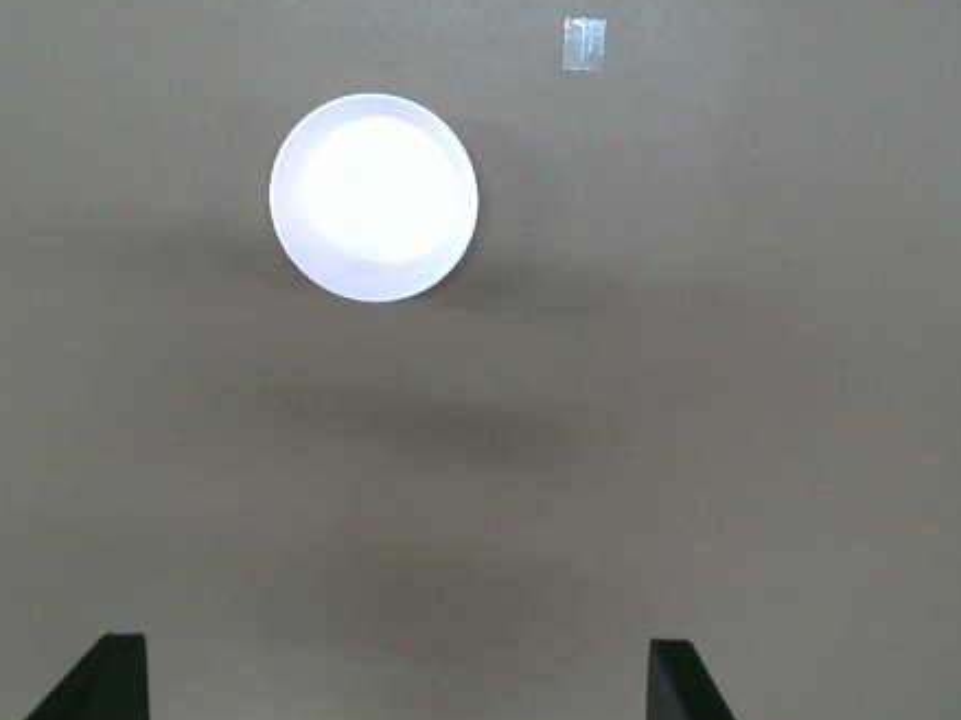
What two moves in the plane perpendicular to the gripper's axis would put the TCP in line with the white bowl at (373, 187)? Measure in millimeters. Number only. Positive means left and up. (40, 120)
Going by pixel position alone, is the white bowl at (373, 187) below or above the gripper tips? above
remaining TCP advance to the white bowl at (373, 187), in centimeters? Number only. 36.3
